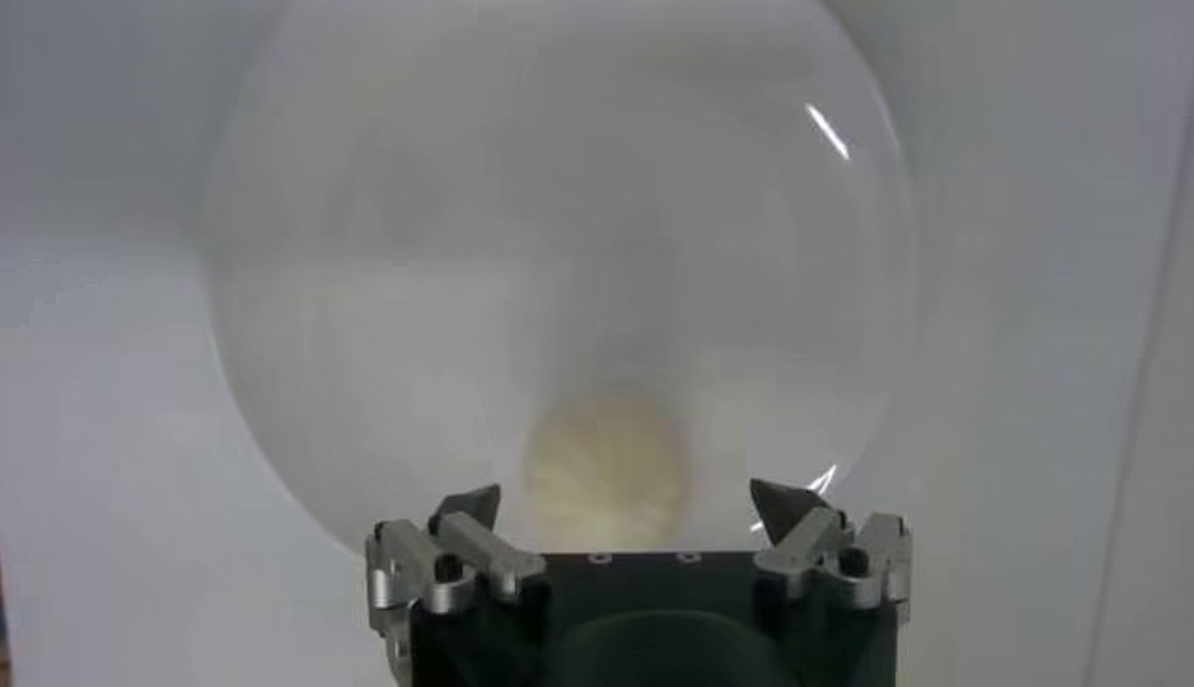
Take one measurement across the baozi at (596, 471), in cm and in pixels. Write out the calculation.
Actual size: about 8.1 cm
Edges: (525, 471), (687, 471)
Size in the image = 687 - 525 = 162 px
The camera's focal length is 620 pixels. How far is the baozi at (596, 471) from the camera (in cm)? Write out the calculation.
Distance from the camera = focal length * actual size / size in the image = 620 * 8.1 / 162 = 31.0 cm
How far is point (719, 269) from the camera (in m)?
0.295
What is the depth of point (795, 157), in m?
0.288
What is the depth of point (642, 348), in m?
0.296
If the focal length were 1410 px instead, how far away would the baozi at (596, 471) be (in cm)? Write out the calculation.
Distance from the camera = focal length * actual size / size in the image = 1410 * 8.1 / 162 = 70.5 cm
